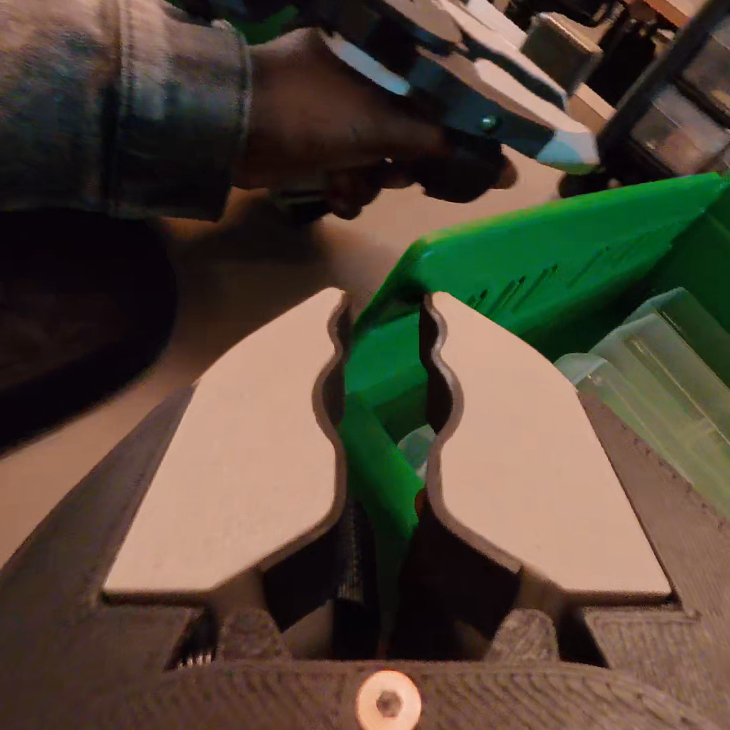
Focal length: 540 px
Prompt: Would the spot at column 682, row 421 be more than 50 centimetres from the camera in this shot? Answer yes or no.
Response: No

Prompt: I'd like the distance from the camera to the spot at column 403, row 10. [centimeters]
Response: 16 centimetres

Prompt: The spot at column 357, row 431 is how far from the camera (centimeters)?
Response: 14 centimetres

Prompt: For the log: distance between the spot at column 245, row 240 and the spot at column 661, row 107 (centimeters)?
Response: 30 centimetres

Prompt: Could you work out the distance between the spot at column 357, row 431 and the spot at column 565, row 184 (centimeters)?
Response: 34 centimetres

